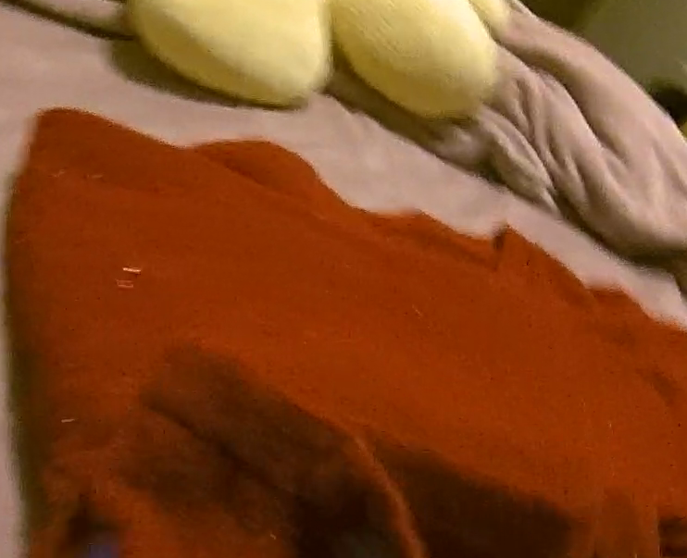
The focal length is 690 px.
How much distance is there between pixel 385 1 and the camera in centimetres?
54.4

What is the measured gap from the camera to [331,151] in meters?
0.480

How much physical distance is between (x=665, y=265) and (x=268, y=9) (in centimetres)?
45.3

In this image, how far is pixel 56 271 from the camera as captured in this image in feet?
0.729

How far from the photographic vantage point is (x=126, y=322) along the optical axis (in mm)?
211

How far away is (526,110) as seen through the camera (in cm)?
62.6

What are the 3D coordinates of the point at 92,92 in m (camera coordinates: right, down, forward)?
(-0.146, -0.116, 0.390)

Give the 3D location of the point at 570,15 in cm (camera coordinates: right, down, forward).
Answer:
(108.9, -124.0, 298.0)

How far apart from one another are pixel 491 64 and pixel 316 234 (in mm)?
357

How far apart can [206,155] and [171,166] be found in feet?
0.135

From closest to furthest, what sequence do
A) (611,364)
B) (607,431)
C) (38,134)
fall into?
1. (38,134)
2. (607,431)
3. (611,364)

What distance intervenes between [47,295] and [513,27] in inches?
25.83

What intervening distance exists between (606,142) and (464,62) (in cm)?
17.9

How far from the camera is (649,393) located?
0.395 meters

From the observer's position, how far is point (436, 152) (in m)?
0.585

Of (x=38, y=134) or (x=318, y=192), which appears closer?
(x=38, y=134)

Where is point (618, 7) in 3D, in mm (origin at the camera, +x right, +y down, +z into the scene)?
(1232, -1204, 2735)

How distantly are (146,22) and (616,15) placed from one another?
2.846 metres

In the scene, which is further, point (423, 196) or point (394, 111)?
point (394, 111)

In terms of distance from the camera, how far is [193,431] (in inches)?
6.14

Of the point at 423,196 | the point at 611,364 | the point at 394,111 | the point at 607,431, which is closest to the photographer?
the point at 607,431

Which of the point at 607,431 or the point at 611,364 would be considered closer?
the point at 607,431

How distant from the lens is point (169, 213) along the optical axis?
10.71 inches
